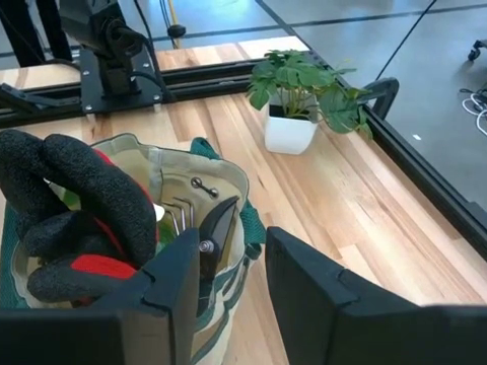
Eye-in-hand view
Say how far the tool tip is from the plant. [inches] Leave out the unit.
12.6
Say how far the tool tip is from the bag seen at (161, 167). [inches] Leave out the unit.
7.4
